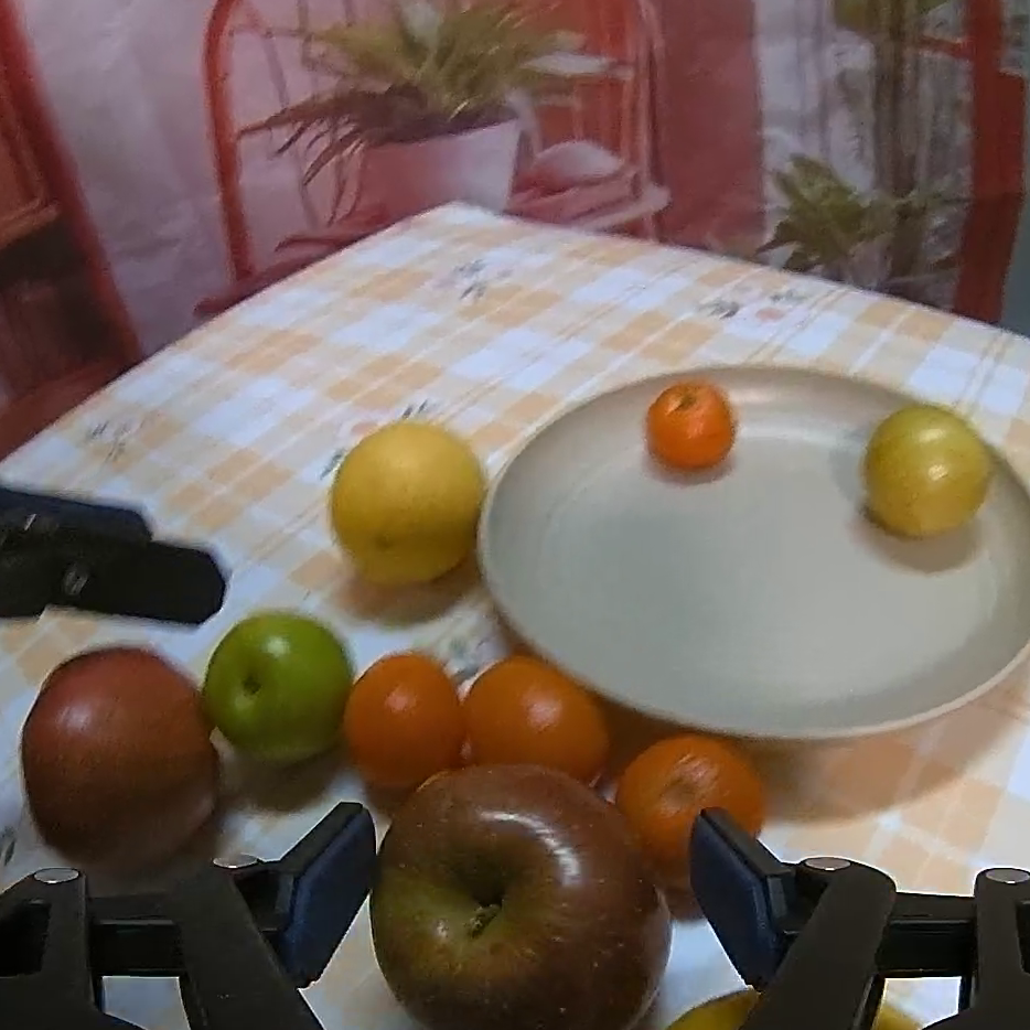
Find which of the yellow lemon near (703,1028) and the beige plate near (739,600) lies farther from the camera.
the beige plate

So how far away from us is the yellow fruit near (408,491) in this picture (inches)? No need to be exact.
approx. 10in

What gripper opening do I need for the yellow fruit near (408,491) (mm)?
approx. 51mm

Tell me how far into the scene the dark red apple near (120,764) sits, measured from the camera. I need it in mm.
approx. 196mm

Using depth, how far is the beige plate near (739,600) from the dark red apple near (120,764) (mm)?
approx. 196mm

